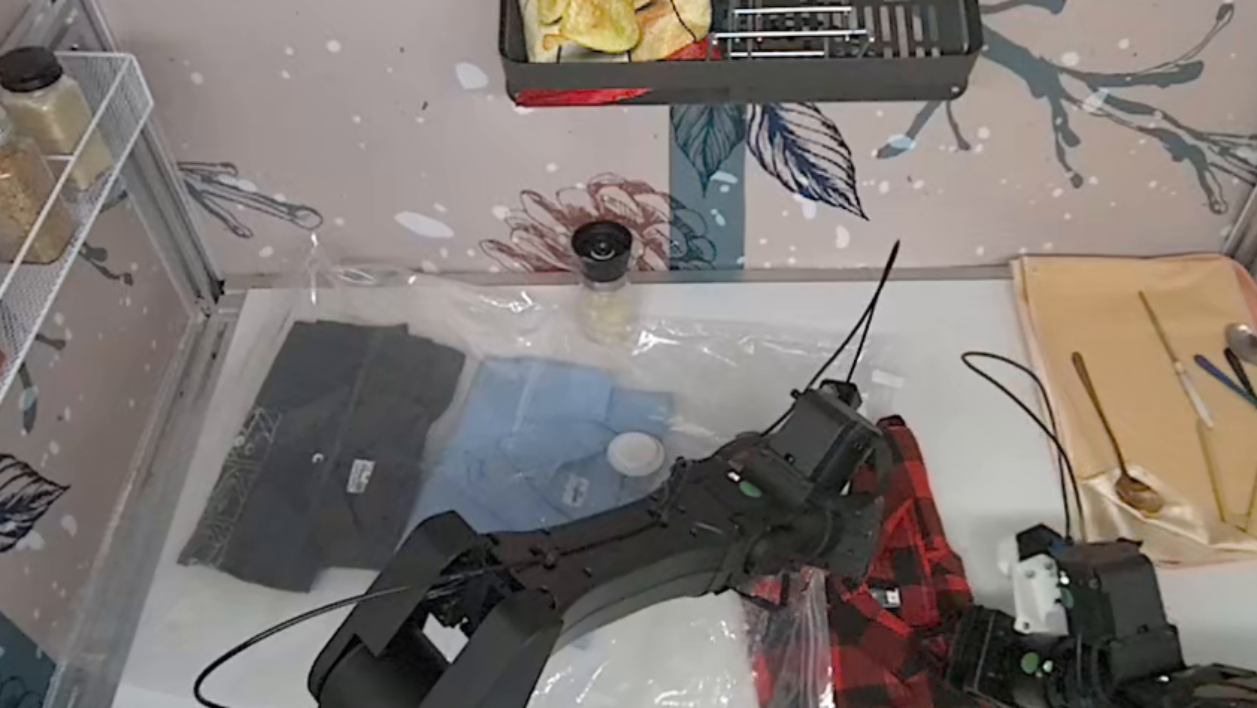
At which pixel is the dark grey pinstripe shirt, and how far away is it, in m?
(324, 466), 1.032 m
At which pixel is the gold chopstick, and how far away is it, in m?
(1193, 390), 1.123 m
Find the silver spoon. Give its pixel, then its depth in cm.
(1244, 344), 115.4 cm
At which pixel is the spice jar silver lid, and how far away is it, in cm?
(11, 206), 77.5 cm
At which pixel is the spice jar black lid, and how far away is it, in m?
(45, 109), 0.821 m
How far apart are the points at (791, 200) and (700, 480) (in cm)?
60.4
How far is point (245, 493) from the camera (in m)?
1.003
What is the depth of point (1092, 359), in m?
1.155
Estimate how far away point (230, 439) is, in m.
1.085
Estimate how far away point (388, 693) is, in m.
0.536
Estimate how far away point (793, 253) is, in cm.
127.0
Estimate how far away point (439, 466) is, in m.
1.045
